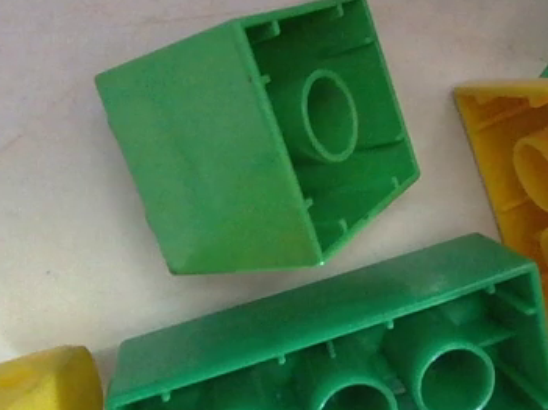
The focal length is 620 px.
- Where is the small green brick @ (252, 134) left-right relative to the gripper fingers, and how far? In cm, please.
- 1.1cm left
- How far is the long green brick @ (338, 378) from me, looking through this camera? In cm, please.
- Approximately 8.3cm
